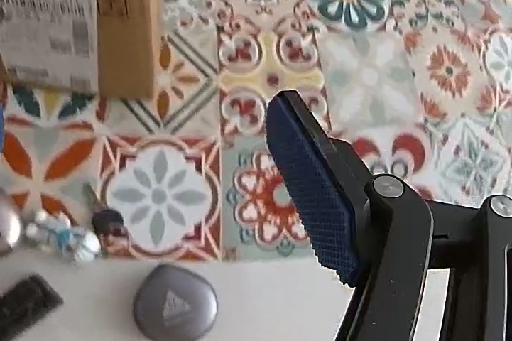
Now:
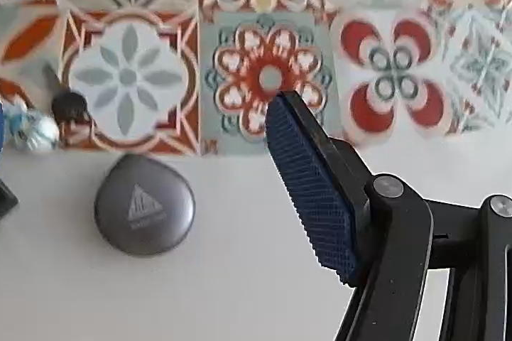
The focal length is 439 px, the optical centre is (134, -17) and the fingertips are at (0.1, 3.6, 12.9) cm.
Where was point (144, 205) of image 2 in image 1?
[175, 306]
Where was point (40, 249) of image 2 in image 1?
out of view
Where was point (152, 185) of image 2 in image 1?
[182, 289]
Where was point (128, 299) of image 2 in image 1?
out of view
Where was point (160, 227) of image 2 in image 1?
[189, 323]
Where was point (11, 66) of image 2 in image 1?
[54, 184]
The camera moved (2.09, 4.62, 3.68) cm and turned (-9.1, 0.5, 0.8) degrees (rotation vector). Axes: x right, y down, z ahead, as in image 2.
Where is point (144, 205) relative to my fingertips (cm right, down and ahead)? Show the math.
Match in image 1: (175, 306)
Lens distortion: too large to triangulate
Estimated depth ~ 20.5 cm
Right of the camera ~ 0.5 cm
Down from the camera ~ 11.4 cm
From the fingertips = (right, down, depth) - fingertips = (0.5, 11.4, 20.5) - (0.1, 3.6, 12.9) = (0.4, 7.8, 7.6) cm
Between the fingers? no
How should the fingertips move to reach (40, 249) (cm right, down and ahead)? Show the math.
Match in image 1: out of view, so can't triangulate
Estimated depth ~ 21.6 cm
Right of the camera ~ -5.4 cm
Down from the camera ~ 15.4 cm
From the fingertips = (right, down, depth) - fingertips = (-5.4, 15.4, 21.6) - (0.1, 3.6, 12.9) = (-5.5, 11.8, 8.7) cm
Between the fingers? no
